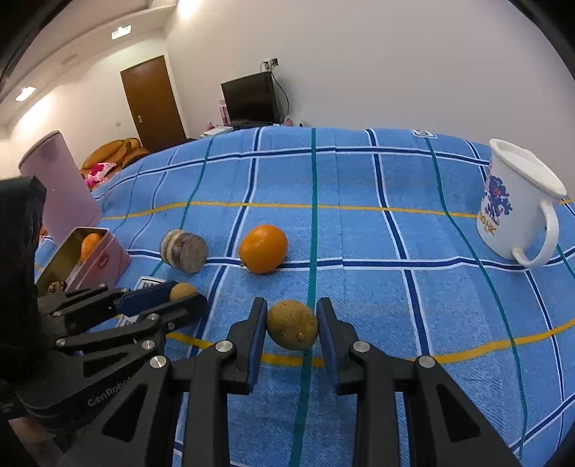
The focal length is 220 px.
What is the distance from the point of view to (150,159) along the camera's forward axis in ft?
1.055

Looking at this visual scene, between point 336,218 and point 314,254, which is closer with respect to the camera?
point 314,254

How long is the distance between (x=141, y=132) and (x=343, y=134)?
4.335 metres

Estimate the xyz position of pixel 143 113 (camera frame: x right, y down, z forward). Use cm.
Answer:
(-264.8, -241.9, 276.9)

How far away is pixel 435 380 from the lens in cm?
5.2

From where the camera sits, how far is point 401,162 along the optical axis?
22.1 centimetres

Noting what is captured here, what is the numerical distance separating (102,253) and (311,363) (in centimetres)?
22.7

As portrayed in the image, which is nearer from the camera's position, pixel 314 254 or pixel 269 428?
pixel 269 428

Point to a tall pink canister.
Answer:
(59, 180)

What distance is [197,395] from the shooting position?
0.052 m

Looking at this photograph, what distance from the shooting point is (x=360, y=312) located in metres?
0.139

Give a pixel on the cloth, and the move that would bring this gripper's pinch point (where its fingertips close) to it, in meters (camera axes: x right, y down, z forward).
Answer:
[359, 252], offset (0.057, -0.033, 0.048)

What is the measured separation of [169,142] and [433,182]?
4.486 m

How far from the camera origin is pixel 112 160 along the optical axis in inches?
95.64

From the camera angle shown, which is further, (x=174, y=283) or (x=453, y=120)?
(x=453, y=120)

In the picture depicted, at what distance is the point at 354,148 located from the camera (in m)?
0.236

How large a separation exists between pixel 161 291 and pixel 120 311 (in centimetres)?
3.9

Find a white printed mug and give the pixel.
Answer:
(518, 205)

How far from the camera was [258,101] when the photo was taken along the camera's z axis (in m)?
1.461

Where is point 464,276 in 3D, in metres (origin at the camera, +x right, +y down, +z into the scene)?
(0.139, 0.023, 0.134)
